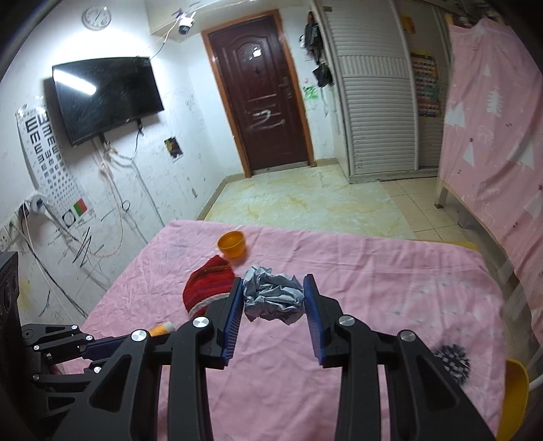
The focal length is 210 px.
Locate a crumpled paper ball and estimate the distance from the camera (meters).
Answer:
(271, 292), 0.108 meters

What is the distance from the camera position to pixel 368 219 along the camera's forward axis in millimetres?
1437

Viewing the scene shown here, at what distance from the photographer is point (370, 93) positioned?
134.4 cm

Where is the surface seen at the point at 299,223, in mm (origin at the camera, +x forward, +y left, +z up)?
(1601, -205, 63)

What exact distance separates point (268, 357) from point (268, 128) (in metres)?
2.472

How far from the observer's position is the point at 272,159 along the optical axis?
249.5cm

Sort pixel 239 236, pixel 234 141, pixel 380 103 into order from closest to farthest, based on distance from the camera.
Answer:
1. pixel 239 236
2. pixel 380 103
3. pixel 234 141

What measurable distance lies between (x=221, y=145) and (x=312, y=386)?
2.635 meters

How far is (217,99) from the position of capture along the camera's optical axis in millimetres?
2011

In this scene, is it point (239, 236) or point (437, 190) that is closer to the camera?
point (239, 236)

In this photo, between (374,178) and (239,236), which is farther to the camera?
(374,178)

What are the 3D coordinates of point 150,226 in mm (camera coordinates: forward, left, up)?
(1287, 857, 41)

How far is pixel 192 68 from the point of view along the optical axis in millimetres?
1731

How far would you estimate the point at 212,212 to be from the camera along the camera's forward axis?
2.106 m

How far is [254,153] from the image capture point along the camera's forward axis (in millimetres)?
2463

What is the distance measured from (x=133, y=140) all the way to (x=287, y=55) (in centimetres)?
176.5

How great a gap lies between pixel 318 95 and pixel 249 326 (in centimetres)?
239.2

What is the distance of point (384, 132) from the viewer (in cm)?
154.4
